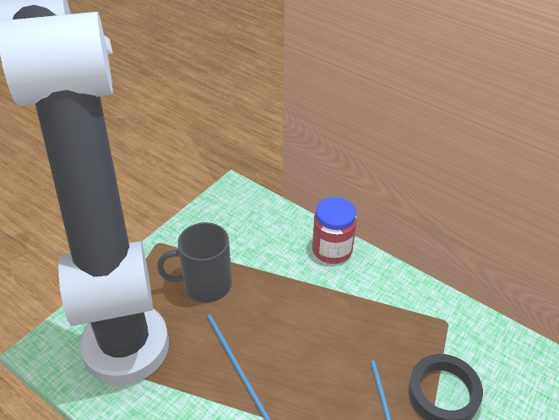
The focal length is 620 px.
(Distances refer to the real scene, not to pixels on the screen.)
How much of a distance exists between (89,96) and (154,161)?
4.831 ft

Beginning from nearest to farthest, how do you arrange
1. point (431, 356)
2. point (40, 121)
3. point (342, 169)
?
point (40, 121)
point (431, 356)
point (342, 169)

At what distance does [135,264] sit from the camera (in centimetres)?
80.7

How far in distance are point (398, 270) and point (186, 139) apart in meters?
1.364

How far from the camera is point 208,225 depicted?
997 mm

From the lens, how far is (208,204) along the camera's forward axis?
1.177m

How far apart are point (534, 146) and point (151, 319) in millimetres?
670

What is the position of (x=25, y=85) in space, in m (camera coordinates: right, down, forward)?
(-0.276, -0.135, 0.684)

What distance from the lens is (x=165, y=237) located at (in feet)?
3.662

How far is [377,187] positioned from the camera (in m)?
1.290

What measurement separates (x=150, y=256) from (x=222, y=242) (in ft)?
0.498

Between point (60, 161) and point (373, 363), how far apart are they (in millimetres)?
527

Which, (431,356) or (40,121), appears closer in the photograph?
(40,121)

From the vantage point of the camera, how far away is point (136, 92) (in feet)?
8.102

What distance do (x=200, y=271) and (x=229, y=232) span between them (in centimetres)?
17.5

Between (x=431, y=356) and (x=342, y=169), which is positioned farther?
(x=342, y=169)

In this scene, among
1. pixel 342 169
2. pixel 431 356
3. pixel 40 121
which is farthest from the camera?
pixel 342 169

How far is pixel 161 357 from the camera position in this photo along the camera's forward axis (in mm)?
928

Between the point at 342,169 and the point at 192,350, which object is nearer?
the point at 192,350

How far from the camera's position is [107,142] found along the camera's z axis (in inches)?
30.09

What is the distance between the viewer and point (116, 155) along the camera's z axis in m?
2.202

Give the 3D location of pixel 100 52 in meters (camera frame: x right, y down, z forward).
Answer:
(-0.196, -0.172, 0.685)

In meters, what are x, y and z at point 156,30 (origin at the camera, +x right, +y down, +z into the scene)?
(-0.554, -0.808, 2.808)
